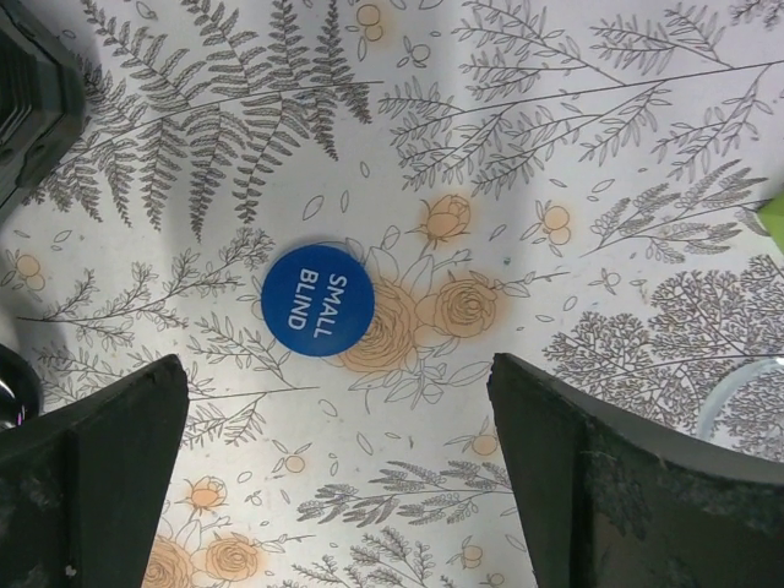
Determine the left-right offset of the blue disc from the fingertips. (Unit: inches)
left by 0.3

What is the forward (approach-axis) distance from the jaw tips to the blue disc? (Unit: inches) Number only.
2.6

